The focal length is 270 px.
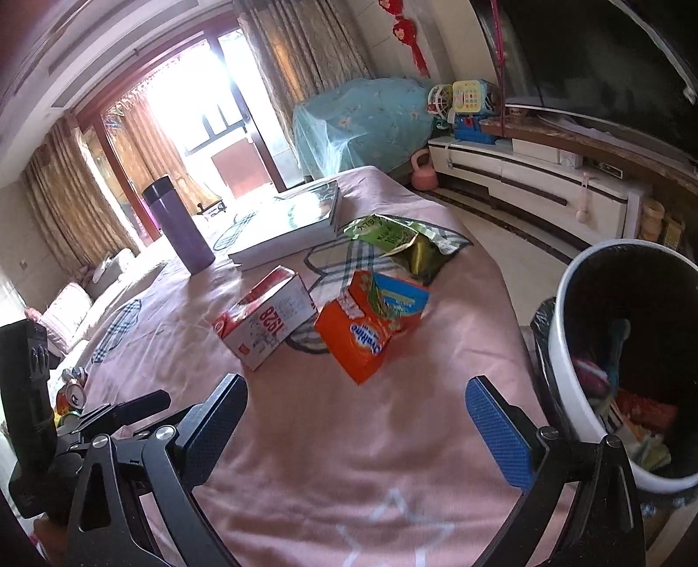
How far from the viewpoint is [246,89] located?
166.9cm

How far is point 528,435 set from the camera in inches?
2.47

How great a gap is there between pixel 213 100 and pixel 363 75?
2.12 metres

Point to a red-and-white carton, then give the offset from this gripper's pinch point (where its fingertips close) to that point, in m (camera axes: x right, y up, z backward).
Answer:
(266, 323), offset (-0.073, 0.017, -0.084)

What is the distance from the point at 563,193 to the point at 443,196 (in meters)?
0.79

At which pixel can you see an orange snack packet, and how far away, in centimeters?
(362,340), 17.7 centimeters

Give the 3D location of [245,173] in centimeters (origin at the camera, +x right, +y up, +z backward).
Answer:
(-146.4, 169.0, -311.3)

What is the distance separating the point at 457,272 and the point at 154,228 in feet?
9.13

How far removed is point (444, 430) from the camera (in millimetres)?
129

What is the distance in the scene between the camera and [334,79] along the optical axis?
1.76m

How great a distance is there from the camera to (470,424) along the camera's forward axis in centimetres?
12.3

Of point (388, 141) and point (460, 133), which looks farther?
point (388, 141)

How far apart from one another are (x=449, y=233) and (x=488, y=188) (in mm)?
1117

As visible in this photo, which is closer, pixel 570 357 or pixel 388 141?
pixel 570 357

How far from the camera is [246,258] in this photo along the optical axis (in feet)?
1.16

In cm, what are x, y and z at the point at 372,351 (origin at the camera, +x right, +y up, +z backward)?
(1.2, -3.5, -17.6)

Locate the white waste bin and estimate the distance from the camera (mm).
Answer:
(563, 349), 111 mm

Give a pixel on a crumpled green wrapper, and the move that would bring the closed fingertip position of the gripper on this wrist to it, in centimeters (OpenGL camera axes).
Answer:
(393, 237), offset (3.6, 9.5, -12.0)

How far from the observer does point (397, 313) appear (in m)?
0.19

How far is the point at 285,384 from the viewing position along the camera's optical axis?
0.636 feet

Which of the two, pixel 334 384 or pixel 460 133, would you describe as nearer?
pixel 334 384
